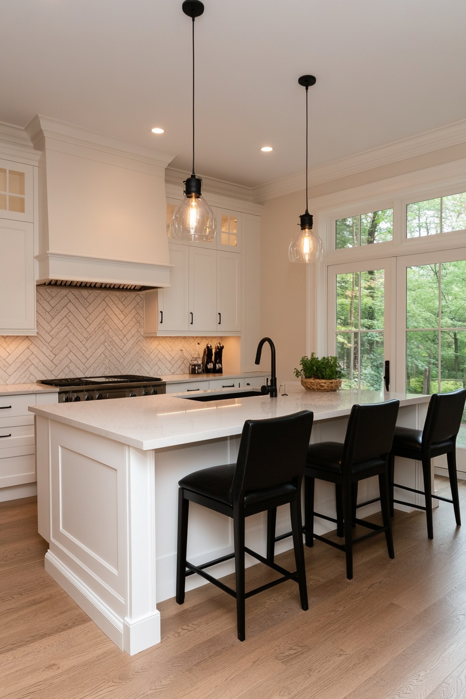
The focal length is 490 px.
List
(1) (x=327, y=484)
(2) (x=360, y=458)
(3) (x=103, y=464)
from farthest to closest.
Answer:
(1) (x=327, y=484), (2) (x=360, y=458), (3) (x=103, y=464)

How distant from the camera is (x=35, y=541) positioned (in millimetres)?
2914

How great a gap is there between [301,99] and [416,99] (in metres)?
0.81

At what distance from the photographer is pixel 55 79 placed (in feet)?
10.3

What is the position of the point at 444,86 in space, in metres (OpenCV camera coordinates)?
(1.41, -1.75, 3.23)

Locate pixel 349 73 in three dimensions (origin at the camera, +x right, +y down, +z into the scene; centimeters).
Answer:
(74, -175, 308)

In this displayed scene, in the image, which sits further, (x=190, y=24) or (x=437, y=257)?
(x=437, y=257)

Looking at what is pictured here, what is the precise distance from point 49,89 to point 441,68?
2544mm

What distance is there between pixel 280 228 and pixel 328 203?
71cm

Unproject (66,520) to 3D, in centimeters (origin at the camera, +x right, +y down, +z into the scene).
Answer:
(-82, 84, 240)

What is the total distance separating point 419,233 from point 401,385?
1338 mm

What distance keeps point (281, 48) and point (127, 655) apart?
313 centimetres

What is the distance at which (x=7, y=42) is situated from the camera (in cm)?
274

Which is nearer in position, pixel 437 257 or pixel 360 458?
pixel 360 458

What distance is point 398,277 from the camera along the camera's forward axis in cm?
434

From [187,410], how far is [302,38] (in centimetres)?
216

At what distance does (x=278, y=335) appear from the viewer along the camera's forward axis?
541 centimetres

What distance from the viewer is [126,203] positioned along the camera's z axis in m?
4.23

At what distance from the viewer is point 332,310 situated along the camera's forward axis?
4.91 meters

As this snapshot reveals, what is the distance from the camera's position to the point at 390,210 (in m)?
4.42

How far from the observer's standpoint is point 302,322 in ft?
16.8

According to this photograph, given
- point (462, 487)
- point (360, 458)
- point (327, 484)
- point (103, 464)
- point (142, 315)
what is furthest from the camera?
point (142, 315)
